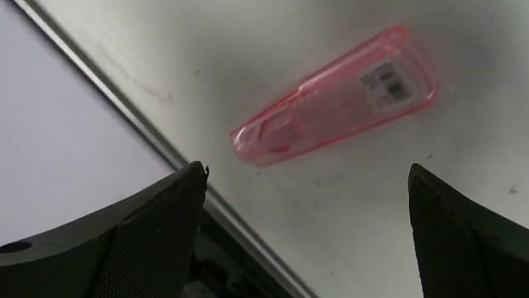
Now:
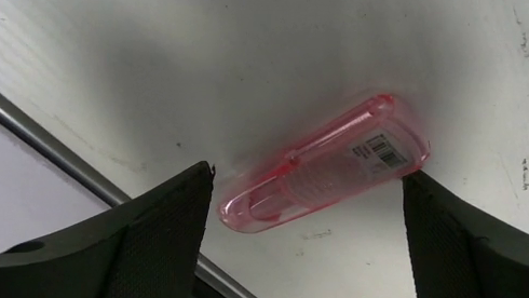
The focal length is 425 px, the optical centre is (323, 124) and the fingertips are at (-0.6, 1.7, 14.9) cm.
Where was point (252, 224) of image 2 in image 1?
[262, 155]
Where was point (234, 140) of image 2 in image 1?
[253, 69]
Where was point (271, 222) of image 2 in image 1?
[281, 155]
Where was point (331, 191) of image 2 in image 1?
[339, 124]
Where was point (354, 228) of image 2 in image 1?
[368, 175]
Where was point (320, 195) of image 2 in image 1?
[328, 128]
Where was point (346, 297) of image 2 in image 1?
[366, 262]
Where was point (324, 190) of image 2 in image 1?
[332, 122]
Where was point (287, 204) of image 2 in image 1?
[296, 136]
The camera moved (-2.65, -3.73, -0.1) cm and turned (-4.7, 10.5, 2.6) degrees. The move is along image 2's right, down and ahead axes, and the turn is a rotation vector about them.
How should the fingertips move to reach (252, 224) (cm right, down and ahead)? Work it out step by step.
Same point in image 1: (262, 155)
Lens distortion: small
Without the rotation = (262, 155) rotated by (4.7, -10.5, -2.6) degrees = (180, 125)
Parallax in y = 125 - 224 = -99 px
Pixels from centre = 125 - 124 = 1 px
Depth = (focal length * move down - pixels from centre * move ahead) / parallax = (425 * (-3.73) - 1 * (-0.1)) / (-99) = (-1585.25 - (-0.1)) / (-99) = -1585.15 / (-99) = 16.0 cm
Right of the camera = (x - centre x) * depth / focal length = (252 - 323) * 16.0 / 425 = -2.7 cm
Down from the camera = (y - centre y) * depth / focal length = (224 - 124) * 16.0 / 425 = 3.8 cm
Offset = (right, down, depth) - fingertips = (-2.7, 3.8, 16.0) - (-0.6, 1.7, 14.9) = (-2.1, 2.1, 1.1) cm
Would closing now pinch that exact spot? no
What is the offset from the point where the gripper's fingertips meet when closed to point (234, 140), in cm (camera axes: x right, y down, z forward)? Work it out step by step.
Same point in image 1: (253, 69)
Lens distortion: small
Without the rotation = (253, 69) rotated by (4.7, -10.5, -2.6) degrees = (164, 35)
Parallax in y = 35 - 140 = -105 px
Pixels from centre = 35 - 124 = -89 px
Depth = (focal length * move down - pixels from centre * move ahead) / parallax = (425 * (-3.73) - (-89) * (-0.1)) / (-105) = (-1585.25 - 8.9) / (-105) = -1594.15 / (-105) = 15.2 cm
Right of the camera = (x - centre x) * depth / focal length = (234 - 323) * 15.2 / 425 = -3.2 cm
Down from the camera = (y - centre y) * depth / focal length = (140 - 124) * 15.2 / 425 = 0.6 cm
Offset = (right, down, depth) - fingertips = (-3.2, 0.6, 15.2) - (-0.6, 1.7, 14.9) = (-2.6, -1.1, 0.3) cm
Would closing now pinch that exact spot? maybe
